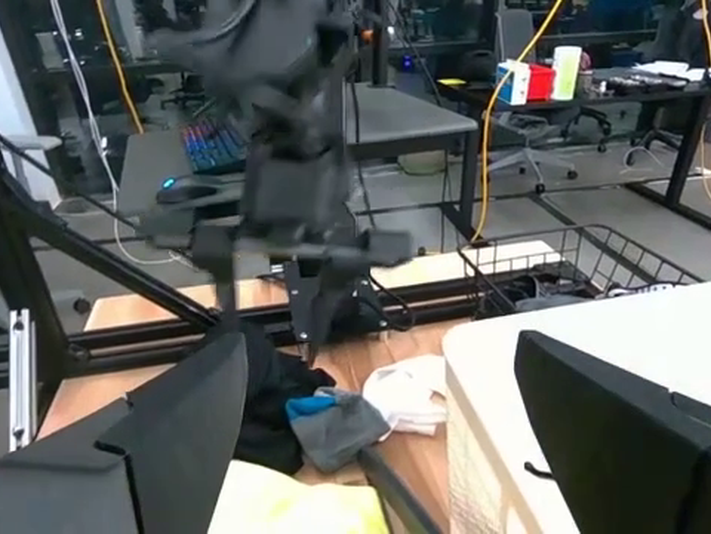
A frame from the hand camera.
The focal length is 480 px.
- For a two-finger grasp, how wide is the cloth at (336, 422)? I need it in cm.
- approximately 7.6 cm
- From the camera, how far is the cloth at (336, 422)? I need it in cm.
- approximately 47.7 cm
